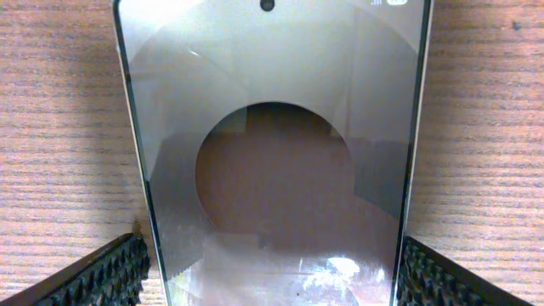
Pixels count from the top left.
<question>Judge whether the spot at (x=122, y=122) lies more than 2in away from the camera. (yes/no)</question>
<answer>Yes.</answer>
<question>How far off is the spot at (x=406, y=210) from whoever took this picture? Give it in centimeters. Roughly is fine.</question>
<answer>Looks like 9cm.</answer>
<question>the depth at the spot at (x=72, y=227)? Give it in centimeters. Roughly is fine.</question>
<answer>10cm or so.</answer>
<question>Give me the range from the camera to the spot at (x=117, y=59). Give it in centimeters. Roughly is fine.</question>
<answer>The camera is 8cm from the spot at (x=117, y=59).</answer>
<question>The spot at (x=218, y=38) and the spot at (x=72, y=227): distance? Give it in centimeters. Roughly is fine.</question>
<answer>I'd say 8cm.</answer>
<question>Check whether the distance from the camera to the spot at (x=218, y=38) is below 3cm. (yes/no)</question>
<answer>No.</answer>
